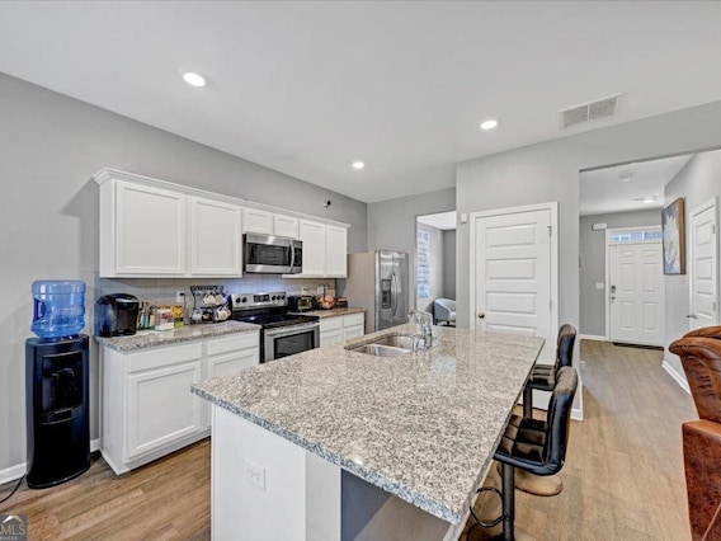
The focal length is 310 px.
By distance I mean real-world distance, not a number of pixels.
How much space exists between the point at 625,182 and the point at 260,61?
5.21 metres

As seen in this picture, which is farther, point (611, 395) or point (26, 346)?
point (611, 395)

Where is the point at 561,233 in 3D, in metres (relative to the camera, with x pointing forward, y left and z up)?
(3.18, -2.03, 0.38)

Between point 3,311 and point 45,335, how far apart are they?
13.3 inches

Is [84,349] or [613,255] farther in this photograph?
[613,255]

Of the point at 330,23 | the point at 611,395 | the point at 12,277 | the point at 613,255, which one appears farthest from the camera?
the point at 613,255

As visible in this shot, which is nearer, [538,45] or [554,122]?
[538,45]

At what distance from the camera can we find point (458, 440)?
2.93 ft

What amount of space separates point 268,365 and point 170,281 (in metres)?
1.89

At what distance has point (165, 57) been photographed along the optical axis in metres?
1.95

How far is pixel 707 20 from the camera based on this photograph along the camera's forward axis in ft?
5.75

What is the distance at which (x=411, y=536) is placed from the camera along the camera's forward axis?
4.19ft

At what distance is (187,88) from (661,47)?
10.3ft

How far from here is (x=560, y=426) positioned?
46.4 inches

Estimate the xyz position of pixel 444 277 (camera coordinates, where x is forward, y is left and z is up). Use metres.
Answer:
(8.29, -2.23, -0.19)

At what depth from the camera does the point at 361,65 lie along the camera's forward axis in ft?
6.77

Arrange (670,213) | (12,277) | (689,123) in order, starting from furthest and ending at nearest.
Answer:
(670,213), (689,123), (12,277)

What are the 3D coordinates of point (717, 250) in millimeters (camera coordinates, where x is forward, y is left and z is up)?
(3157, -3538, 194)

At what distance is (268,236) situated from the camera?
11.2 feet

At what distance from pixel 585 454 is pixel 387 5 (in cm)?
333

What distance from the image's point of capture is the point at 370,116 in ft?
8.92

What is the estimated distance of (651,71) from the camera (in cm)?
216

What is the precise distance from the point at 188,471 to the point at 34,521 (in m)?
0.77
